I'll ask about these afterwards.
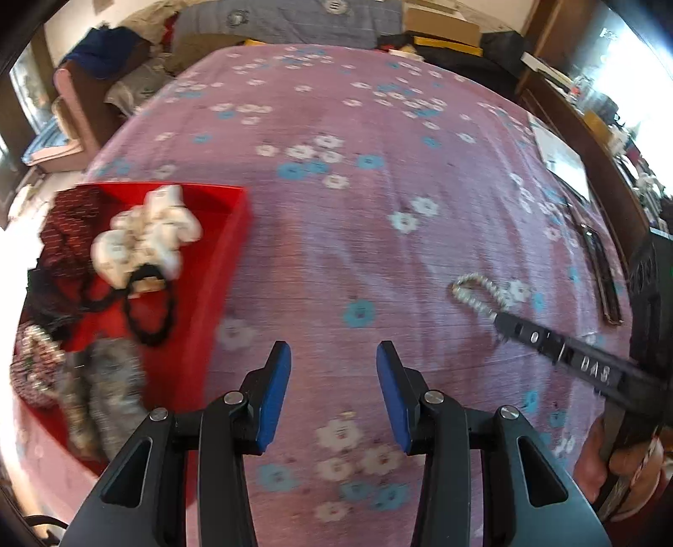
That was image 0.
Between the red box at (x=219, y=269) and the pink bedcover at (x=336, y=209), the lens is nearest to the red box.
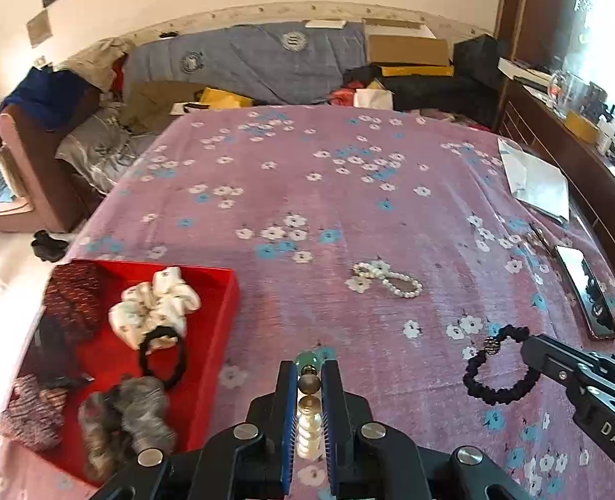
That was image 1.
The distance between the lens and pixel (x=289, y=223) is 15.7 inches.
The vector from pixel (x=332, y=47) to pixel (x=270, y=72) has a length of 13.5 inches.
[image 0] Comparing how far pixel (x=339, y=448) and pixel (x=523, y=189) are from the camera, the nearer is pixel (x=339, y=448).
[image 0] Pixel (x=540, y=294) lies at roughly 8.1 inches from the camera.
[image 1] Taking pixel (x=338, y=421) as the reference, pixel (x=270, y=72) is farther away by 53.1 inches.
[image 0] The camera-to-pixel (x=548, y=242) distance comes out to 9.3 inches.
